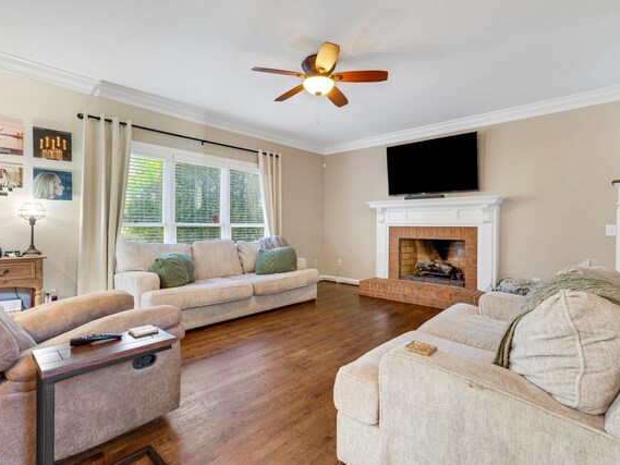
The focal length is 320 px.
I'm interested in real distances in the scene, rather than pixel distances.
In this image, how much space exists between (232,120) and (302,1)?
9.11 ft

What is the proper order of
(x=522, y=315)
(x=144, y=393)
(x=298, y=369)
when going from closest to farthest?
(x=522, y=315) < (x=144, y=393) < (x=298, y=369)

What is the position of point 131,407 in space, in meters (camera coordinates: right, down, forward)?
(-0.88, 0.87, 1.60)

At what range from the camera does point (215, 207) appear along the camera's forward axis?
480 centimetres

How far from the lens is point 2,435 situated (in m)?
1.29

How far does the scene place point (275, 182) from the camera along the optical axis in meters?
5.33

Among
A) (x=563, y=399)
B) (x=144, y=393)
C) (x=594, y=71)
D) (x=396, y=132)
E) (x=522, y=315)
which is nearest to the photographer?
(x=563, y=399)

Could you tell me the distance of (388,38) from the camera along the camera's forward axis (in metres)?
2.60

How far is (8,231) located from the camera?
124 inches

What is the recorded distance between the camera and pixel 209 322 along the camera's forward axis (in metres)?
3.41

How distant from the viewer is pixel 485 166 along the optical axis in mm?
4448

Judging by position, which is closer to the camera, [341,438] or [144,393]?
[341,438]

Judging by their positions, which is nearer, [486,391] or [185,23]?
[486,391]

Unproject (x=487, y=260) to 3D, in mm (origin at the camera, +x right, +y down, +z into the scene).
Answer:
(2424, 386, 4285)

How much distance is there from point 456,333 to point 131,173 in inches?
154

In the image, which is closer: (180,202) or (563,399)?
(563,399)

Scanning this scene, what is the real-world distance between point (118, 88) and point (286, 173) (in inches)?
106

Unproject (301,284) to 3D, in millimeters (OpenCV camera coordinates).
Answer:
(-113, 695, 4234)

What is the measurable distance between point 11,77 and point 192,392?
3499mm

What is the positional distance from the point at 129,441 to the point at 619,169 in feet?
16.7

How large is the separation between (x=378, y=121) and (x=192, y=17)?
2.95 metres

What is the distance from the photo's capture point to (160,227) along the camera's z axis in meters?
4.25

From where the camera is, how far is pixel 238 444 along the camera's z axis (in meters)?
1.60
